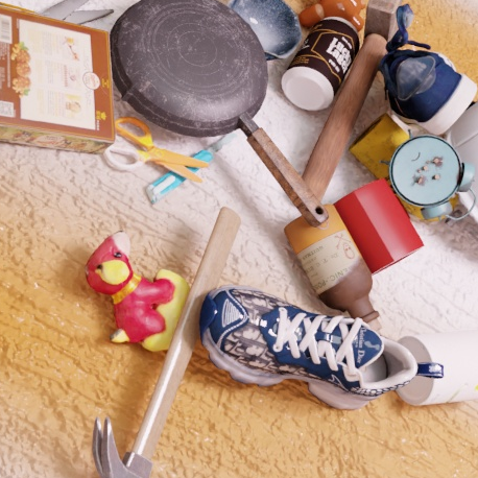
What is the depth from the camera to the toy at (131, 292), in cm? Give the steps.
Opposite edges: (86, 262), (174, 331)
Actual span across the line of sight ≈ 11.6 cm
Span in pixels = sqrt((174 - 86)^2 + (331 - 262)^2) = 112 px
Focal length ≈ 960 px
Depth = focal length * actual span / span in pixels = 960 * 11.6 / 112 = 99.4 cm
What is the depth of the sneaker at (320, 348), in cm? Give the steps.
Opposite edges: (203, 300), (441, 369)
Actual span across the line of sight ≈ 26.0 cm
Span in pixels = sqrt((441 - 203)^2 + (369 - 300)^2) = 248 px
Depth = focal length * actual span / span in pixels = 960 * 26.0 / 248 = 100.6 cm
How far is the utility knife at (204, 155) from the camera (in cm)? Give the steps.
Opposite edges: (147, 196), (236, 133)
Actual span across the line of sight ≈ 12.9 cm
Span in pixels = sqrt((236 - 147)^2 + (196 - 133)^2) = 109 px
Depth = focal length * actual span / span in pixels = 960 * 12.9 / 109 = 113.6 cm
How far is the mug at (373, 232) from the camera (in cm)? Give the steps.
Opposite edges: (359, 187), (399, 261)
Actual span across the line of sight ≈ 10.3 cm
Span in pixels = sqrt((399 - 359)^2 + (261 - 187)^2) = 84 px
Depth = focal length * actual span / span in pixels = 960 * 10.3 / 84 = 117.7 cm
